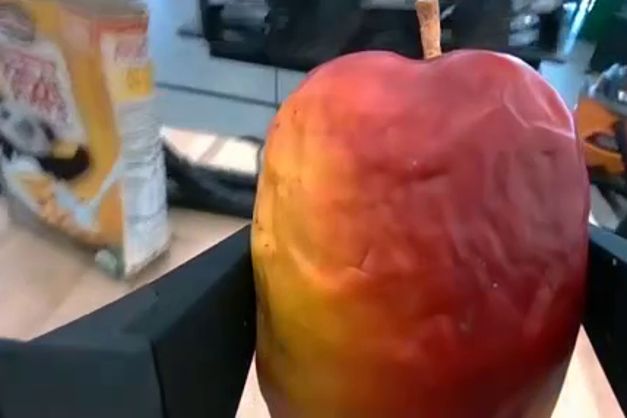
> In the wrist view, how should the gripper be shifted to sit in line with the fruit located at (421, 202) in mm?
left by 4 mm and up by 23 mm
